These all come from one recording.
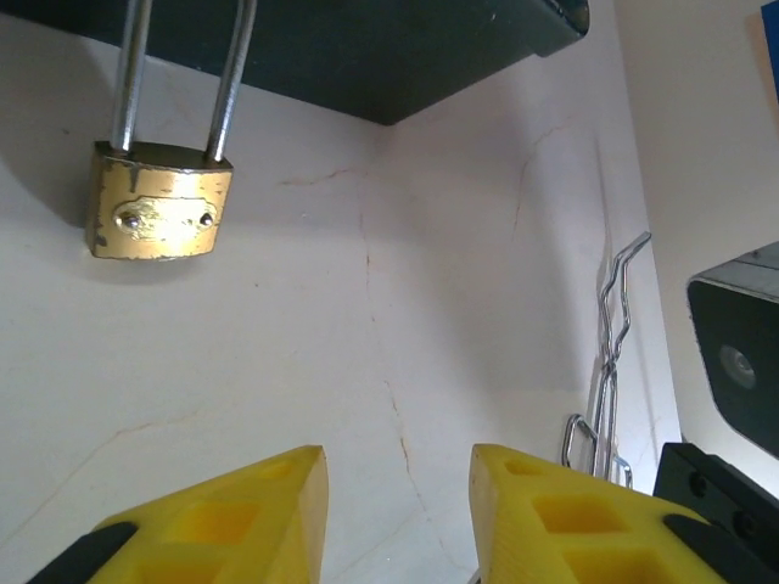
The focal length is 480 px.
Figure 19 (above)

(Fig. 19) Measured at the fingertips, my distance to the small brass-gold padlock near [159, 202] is 7.9 cm.
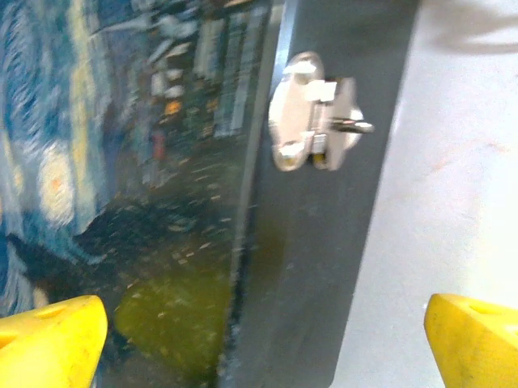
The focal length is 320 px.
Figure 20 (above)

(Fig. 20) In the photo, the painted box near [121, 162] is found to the left of the gripper.
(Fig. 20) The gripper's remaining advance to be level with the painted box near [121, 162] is 1.2 cm.
